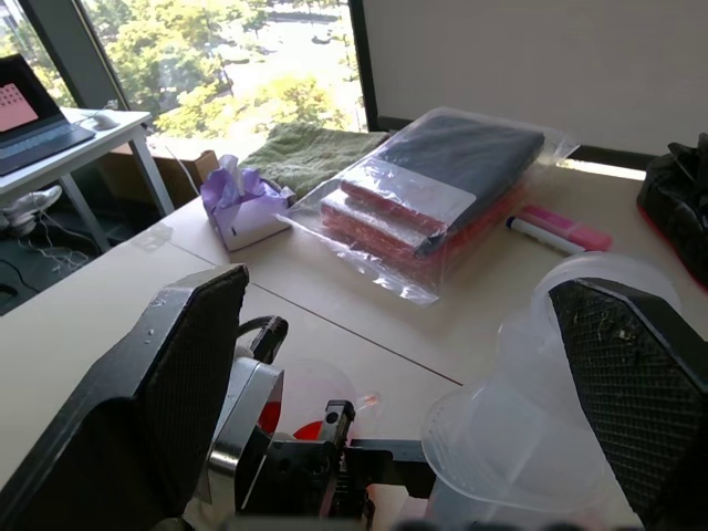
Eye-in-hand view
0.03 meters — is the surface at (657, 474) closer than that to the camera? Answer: no
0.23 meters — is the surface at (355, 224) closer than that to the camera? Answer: no
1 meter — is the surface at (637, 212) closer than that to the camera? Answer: yes
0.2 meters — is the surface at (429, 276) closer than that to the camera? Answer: no
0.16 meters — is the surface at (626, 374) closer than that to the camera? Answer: yes
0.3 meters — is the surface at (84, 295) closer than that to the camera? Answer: no
